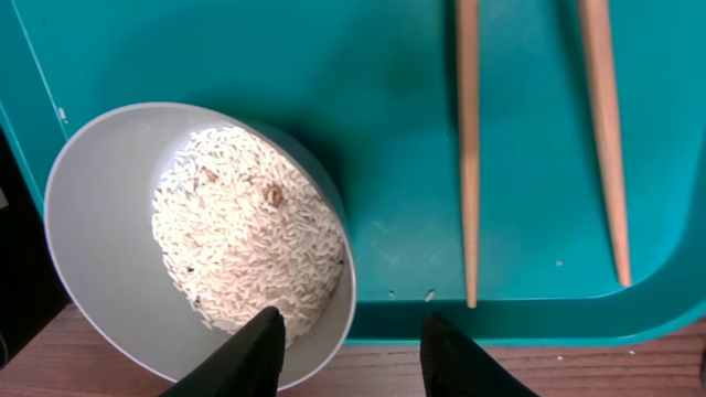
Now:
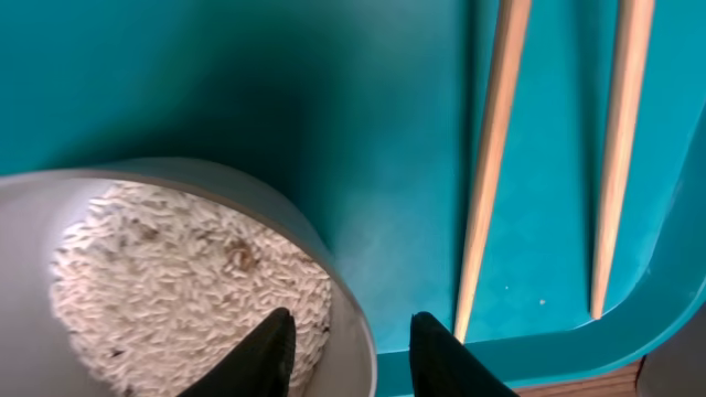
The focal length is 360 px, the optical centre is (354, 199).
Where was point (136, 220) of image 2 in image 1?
[204, 167]
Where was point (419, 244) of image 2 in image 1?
[424, 194]
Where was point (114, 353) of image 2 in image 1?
[188, 270]
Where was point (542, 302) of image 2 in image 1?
[559, 264]
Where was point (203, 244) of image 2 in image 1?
[247, 185]
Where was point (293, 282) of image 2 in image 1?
[313, 219]
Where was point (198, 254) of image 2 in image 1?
[243, 193]
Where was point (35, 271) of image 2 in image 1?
[143, 202]
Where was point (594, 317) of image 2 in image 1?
[622, 283]
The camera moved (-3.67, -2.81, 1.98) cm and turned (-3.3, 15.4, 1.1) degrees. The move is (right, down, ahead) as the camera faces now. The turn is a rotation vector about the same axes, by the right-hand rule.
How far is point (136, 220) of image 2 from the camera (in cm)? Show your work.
Match in image 1: (204, 167)
Lens distortion: small
Corrected for the turn = (204, 167) rotated by (3.3, -15.4, -1.1) degrees = (70, 143)
Parallax in y = 143 - 220 = -77 px
Pixels from centre = 143 - 199 = -56 px
Depth = (focal length * move down - pixels from centre * move ahead) / parallax = (360 * (-2.81) - (-56) * 1.98) / (-77) = (-1011.6 - (-110.88)) / (-77) = -900.72 / (-77) = 11.7 cm
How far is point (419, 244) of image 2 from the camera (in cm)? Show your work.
Match in image 1: (424, 194)
Lens distortion: small
Corrected for the turn = (424, 194) rotated by (3.3, -15.4, -1.1) degrees = (326, 173)
Parallax in x = 326 - 419 = -93 px
Pixels from centre = 326 - 354 = -28 px
Depth = (focal length * move right - pixels from centre * move ahead) / parallax = (360 * (-3.67) - (-28) * 1.98) / (-93) = (-1321.2 - (-55.44)) / (-93) = -1265.76 / (-93) = 13.6 cm
